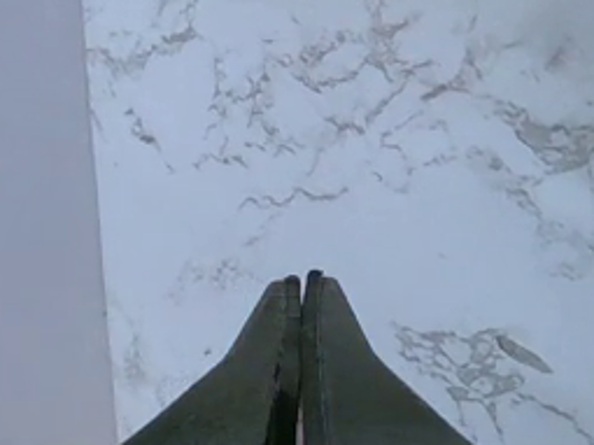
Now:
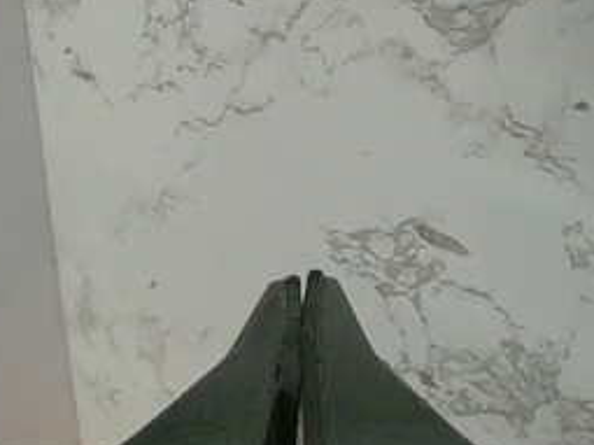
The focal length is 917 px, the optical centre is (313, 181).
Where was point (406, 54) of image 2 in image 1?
[494, 165]
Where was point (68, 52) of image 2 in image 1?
[130, 113]
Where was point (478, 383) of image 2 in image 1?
out of view
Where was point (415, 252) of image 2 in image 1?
[493, 362]
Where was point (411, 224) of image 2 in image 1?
[489, 334]
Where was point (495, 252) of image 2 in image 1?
[580, 375]
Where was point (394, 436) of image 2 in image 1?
on the gripper
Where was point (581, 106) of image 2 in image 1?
out of view
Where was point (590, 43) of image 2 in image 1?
out of view
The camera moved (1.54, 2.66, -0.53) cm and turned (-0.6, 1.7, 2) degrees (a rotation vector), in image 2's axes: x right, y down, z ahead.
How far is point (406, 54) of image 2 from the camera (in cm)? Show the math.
Match in image 1: (494, 165)
Lens distortion: small
With the camera's turn undone = (494, 165) rotated by (0.6, -1.7, -2) degrees = (465, 150)
Disparity in y = 150 − 54 = 96 px
Pixels from centre = 150 − 181 = -31 px
Depth = (focal length × move down − pixels from centre × move ahead) ÷ disparity = (917 × 2.66 − (-31) × (-0.53)) ÷ 96 = (2439.22 − 16.43) ÷ 96 = 2422.79 ÷ 96 = 25.2 cm
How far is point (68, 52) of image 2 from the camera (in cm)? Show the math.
Match in image 1: (130, 113)
Lens distortion: small
With the camera's turn undone = (130, 113) rotated by (0.6, -1.7, -2) degrees = (99, 110)
Disparity in y = 110 − 52 = 58 px
Pixels from centre = 110 − 181 = -71 px
Depth = (focal length × move down − pixels from centre × move ahead) ÷ disparity = (917 × 2.66 − (-71) × (-0.53)) ÷ 58 = (2439.22 − 37.63) ÷ 58 = 2401.59 ÷ 58 = 41.4 cm
